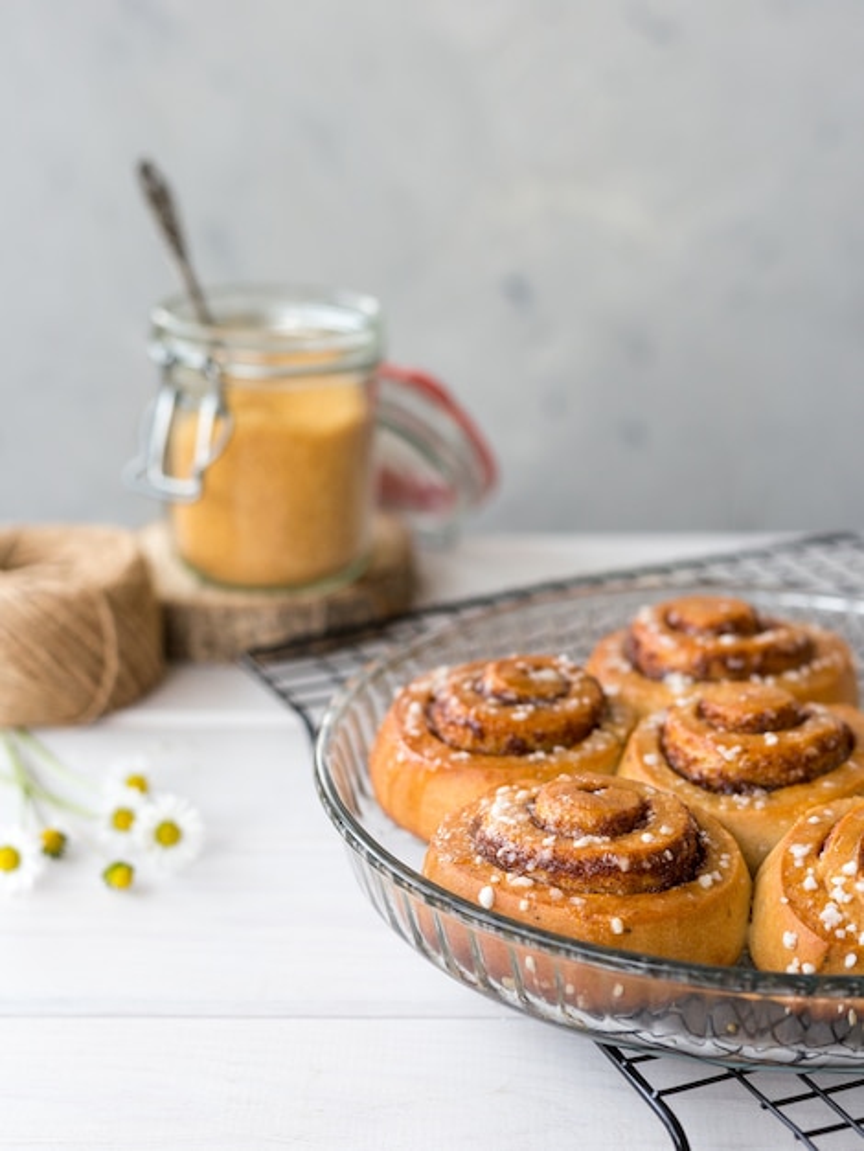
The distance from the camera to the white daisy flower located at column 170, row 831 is 29.3 in.
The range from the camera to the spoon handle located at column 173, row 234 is 34.8 in.
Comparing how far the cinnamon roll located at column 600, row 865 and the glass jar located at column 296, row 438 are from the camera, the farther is the glass jar.
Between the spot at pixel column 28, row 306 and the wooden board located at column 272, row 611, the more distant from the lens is the spot at pixel column 28, row 306.
